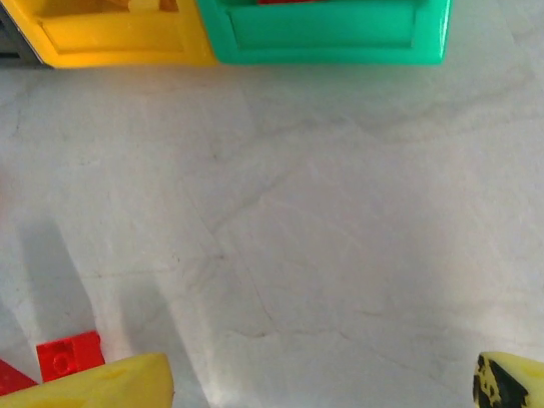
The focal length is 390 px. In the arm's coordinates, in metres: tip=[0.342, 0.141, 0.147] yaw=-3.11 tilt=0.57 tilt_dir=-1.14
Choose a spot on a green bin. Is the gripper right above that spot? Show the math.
Green bin: pixel (321, 28)
Where the gripper would land: (377, 300)
Gap right in the picture ≈ -0.020 m
Gap up in the picture ≈ 0.136 m
Picture right, in the arm's axes = (cos(yaw), sin(yaw)) = (cos(-3.11), sin(-3.11)) = (-1.000, -0.032)
Picture up, in the arm's axes = (-sin(yaw), cos(yaw)) = (0.032, -1.000)
Move = gap right * picture right + gap up * picture up = -0.020 * (-1.000, -0.032) + 0.136 * (0.032, -1.000) = (0.024, -0.135) m
Goal = tip + move = (0.342, 0.141) + (0.024, -0.135) = (0.366, 0.006) m
Length of the move = sqrt(0.024^2 + (-0.135)^2) = 0.137 m
Lined up (within 0.02 m)? 0.137 >= 0.02, so no
